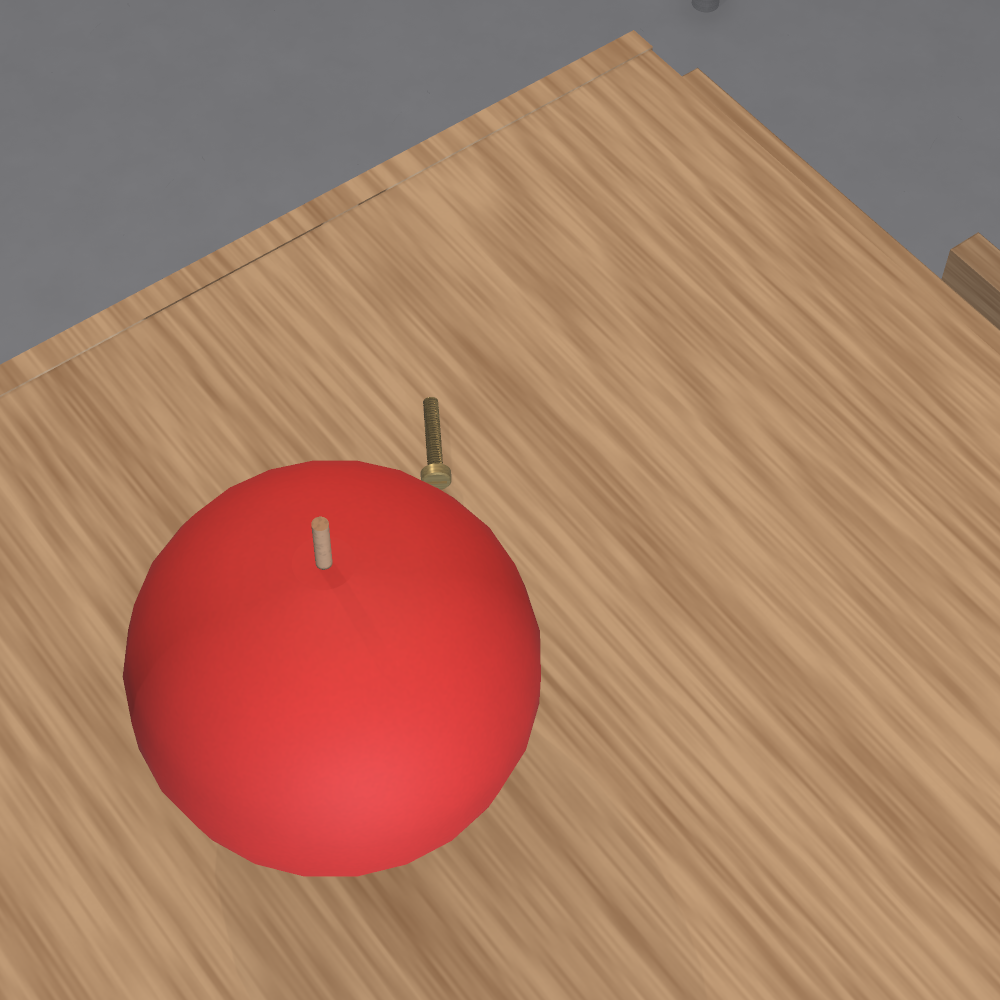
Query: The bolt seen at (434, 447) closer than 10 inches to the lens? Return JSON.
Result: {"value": false}
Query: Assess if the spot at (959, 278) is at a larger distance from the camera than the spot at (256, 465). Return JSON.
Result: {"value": true}
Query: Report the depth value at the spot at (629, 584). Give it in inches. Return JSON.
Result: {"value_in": 14.5}
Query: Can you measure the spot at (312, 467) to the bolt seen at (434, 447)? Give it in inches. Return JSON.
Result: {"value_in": 2.6}
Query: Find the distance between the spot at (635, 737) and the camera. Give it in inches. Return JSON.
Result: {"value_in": 13.7}
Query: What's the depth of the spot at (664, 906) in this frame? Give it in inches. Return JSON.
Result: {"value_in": 13.1}
